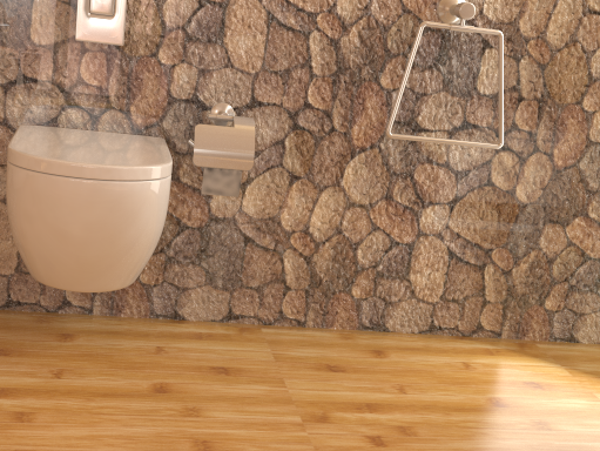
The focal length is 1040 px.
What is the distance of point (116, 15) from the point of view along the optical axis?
265cm

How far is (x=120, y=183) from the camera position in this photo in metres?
2.26

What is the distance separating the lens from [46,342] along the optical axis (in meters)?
2.61

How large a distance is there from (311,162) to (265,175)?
130 millimetres

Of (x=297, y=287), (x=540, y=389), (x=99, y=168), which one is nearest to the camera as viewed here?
(x=99, y=168)

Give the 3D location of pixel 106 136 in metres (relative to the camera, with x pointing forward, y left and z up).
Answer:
(2.64, 0.49, 0.22)

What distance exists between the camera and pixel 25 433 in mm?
2077

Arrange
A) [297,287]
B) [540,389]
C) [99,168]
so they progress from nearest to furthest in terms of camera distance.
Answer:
[99,168], [540,389], [297,287]

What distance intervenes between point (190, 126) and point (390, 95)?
1.79 ft

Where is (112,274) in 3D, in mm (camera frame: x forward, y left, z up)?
(2431, 438, -114)

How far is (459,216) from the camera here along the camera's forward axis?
2953 mm

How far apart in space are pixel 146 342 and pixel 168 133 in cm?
55

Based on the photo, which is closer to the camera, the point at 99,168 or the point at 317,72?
the point at 99,168

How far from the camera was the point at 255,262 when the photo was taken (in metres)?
2.88

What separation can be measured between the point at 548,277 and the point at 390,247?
50 centimetres

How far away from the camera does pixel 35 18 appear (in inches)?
104

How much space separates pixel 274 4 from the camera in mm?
2729

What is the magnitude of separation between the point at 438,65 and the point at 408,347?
783mm

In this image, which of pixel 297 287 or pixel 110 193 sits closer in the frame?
pixel 110 193

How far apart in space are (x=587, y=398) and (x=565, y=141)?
744 millimetres

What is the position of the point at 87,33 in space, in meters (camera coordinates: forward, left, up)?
(2.65, 0.53, 0.48)

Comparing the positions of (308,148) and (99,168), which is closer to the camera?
(99,168)

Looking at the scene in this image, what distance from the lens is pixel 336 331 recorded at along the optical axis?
117 inches
